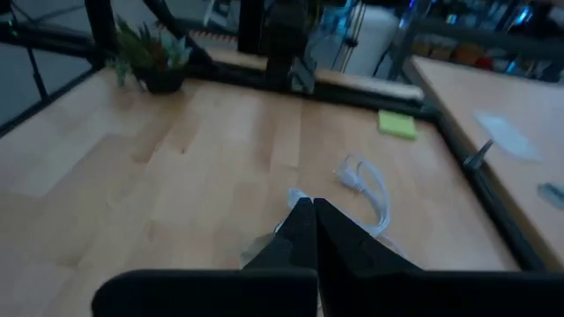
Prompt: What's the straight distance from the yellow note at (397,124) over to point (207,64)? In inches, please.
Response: approx. 16.8 in

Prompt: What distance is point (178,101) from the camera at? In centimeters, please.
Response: approx. 54.9 cm

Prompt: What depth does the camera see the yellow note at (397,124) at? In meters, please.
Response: approx. 0.604 m

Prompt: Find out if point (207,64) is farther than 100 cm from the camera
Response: no

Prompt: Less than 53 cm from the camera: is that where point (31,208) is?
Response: yes

